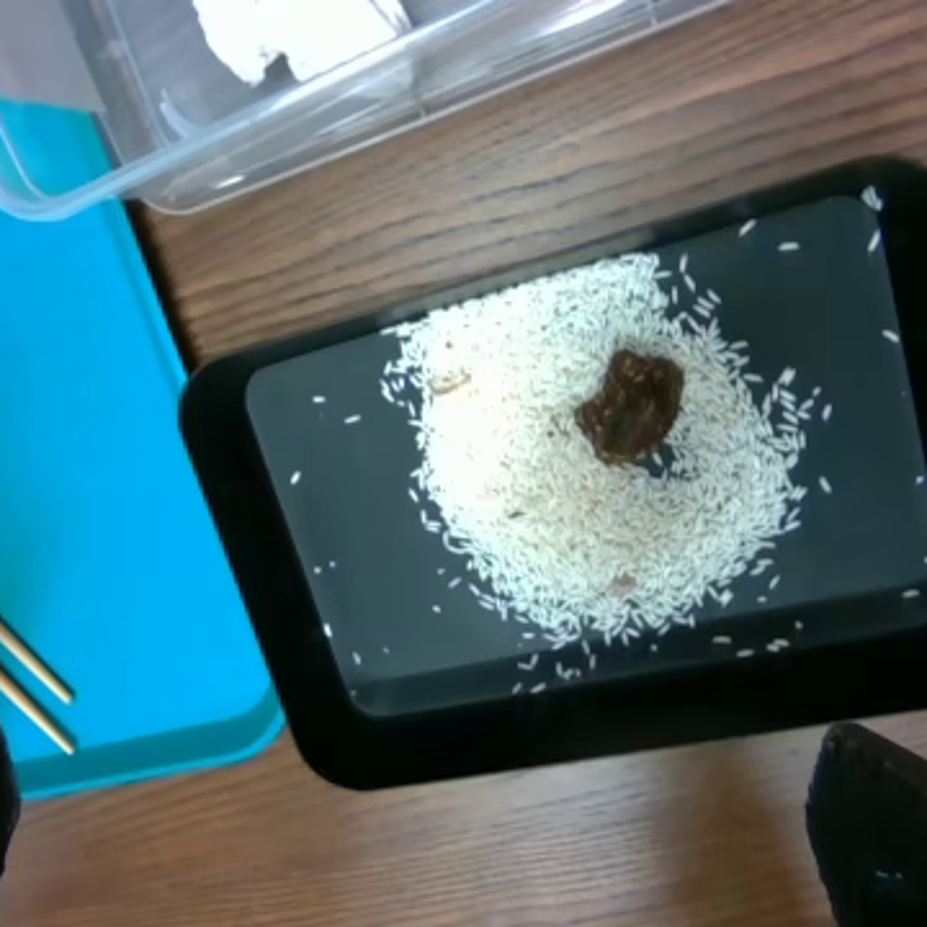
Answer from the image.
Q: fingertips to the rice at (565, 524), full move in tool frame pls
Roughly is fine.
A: 6 centimetres to the right, 9 centimetres down and 22 centimetres forward
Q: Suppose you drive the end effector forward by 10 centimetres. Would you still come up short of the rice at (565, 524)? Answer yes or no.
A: Yes
